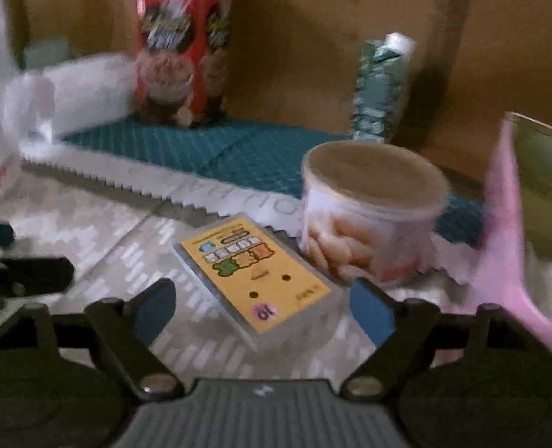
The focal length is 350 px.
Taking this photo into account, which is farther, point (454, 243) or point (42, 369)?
point (454, 243)

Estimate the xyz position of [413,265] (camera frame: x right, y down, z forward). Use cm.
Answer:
(7.8, 2.4, 18.6)

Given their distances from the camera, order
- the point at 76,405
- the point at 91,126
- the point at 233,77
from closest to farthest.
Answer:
the point at 76,405 → the point at 91,126 → the point at 233,77

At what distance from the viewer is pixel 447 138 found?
377 millimetres

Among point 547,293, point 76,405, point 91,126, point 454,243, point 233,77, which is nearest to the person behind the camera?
point 76,405

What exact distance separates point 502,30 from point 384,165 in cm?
28.1

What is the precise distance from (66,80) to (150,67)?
0.321ft

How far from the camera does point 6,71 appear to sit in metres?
0.205

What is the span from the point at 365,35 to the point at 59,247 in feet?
1.250

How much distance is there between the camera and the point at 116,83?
35.5 cm

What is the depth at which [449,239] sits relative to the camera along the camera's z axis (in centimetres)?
22.7

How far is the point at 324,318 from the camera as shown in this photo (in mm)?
167

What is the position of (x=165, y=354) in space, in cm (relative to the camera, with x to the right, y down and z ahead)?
(-4.9, 5.9, 14.4)

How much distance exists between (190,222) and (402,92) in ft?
0.863

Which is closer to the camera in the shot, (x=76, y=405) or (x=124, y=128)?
(x=76, y=405)

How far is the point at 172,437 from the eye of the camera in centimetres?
4.5

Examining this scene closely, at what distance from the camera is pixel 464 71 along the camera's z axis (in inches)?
13.01

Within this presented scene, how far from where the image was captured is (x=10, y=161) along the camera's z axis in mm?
232

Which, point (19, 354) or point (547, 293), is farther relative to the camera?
point (547, 293)

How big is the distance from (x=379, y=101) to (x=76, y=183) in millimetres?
302

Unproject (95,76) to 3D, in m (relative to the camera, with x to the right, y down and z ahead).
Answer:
(-0.209, -0.170, 0.337)

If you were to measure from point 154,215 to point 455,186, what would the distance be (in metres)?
0.262

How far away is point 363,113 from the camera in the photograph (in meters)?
0.351
